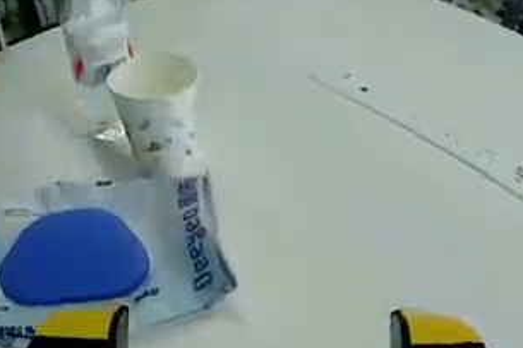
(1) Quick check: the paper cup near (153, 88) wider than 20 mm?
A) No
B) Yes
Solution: B)
